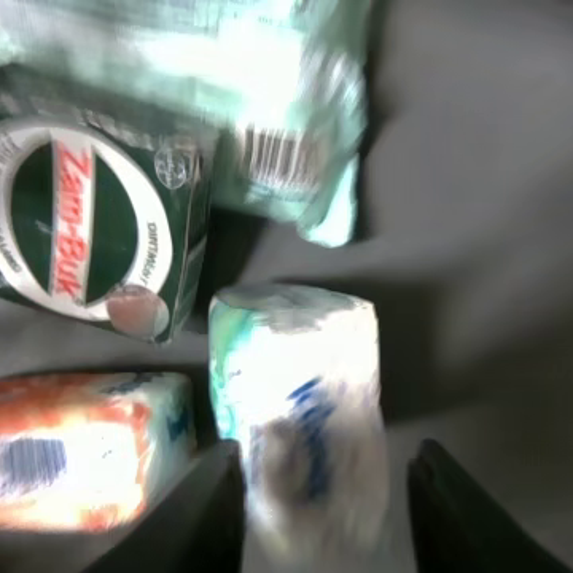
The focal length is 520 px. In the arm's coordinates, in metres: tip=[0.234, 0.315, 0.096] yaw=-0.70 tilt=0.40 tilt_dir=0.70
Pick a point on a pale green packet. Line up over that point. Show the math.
Pale green packet: pixel (249, 62)
Going straight down, the gripper lands at: (317, 469)
Error right in the image ~ -0.015 m
Error up in the image ~ 0.088 m
Image right, in the arm's axes = (cos(yaw), sin(yaw)) = (cos(-0.70), sin(-0.70)) = (0.765, -0.644)
Image up, in the arm's axes = (-sin(yaw), cos(yaw)) = (0.644, 0.765)
Move = error right * image right + error up * image up = -0.015 * (0.765, -0.644) + 0.088 * (0.644, 0.765) = (0.045, 0.077) m
New position = tip + move = (0.234, 0.315) + (0.045, 0.077) = (0.279, 0.392) m
Length of the move = sqrt(0.045**2 + 0.077**2) = 0.089 m
Lined up already (within 0.02 m)? 0.089 >= 0.02, so no
